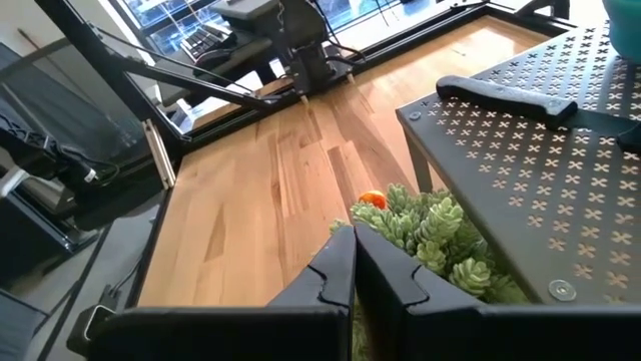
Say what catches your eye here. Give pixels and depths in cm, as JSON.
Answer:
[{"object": "knife", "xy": [522, 101], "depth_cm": 21.9}]

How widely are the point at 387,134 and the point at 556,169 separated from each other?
12.89 inches

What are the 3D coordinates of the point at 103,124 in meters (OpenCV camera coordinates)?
(-1.192, -0.297, 1.717)

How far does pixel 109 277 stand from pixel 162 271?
6.302 ft

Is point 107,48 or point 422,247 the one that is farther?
point 107,48

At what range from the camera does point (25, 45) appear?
265.8cm

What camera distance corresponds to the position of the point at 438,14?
723 millimetres

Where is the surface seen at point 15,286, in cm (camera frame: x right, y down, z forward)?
(-224.7, 76.0, 232.3)

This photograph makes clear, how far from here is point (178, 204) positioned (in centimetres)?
59.5

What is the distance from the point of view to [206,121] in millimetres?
800

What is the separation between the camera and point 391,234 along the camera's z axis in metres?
0.193

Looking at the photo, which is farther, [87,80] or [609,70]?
[87,80]

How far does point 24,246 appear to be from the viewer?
2225 millimetres

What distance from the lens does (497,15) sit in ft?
2.085

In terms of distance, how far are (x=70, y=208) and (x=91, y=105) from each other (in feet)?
1.928

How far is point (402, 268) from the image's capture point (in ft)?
0.239

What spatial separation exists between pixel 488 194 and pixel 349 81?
544mm

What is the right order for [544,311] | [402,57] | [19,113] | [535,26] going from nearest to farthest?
[544,311]
[535,26]
[402,57]
[19,113]
